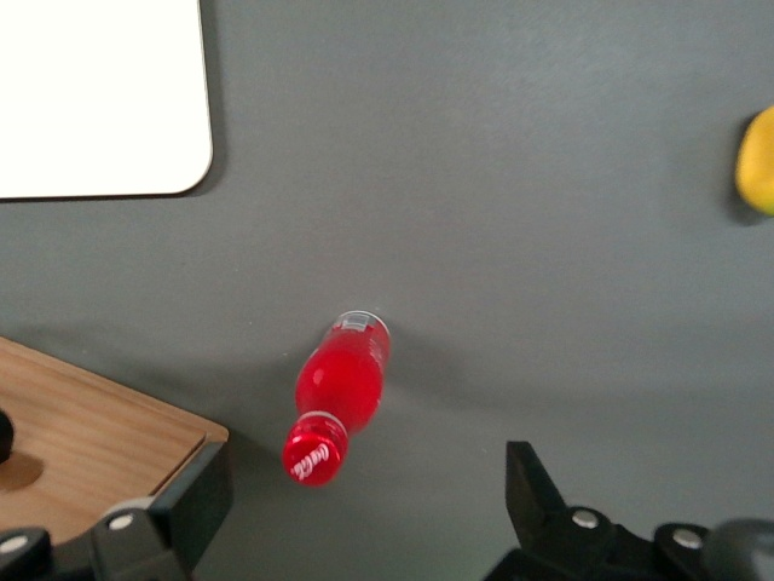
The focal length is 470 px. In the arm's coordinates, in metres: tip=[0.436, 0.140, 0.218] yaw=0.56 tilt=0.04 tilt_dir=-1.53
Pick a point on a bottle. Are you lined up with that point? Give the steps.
Bottle: at (340, 381)
Going straight down, the gripper lands at: (387, 311)
Gap right in the image ≈ -0.023 m
Gap up in the image ≈ -0.014 m
Image right, in the arm's axes = (cos(yaw), sin(yaw)) = (cos(0.56), sin(0.56)) = (0.847, 0.531)
Image up, in the arm's axes = (-sin(yaw), cos(yaw)) = (-0.531, 0.847)
Move = gap right × image right + gap up × image up = -0.023 × (0.847, 0.531) + (-0.014) × (-0.531, 0.847) = (-0.012, -0.024) m
New position = tip + move = (0.436, 0.140) + (-0.012, -0.024) = (0.424, 0.116) m
Length of the move = √((-0.012)² + (-0.024)²) = 0.027 m
Lined up (within 0.02 m)? 0.027 ≥ 0.02, so no
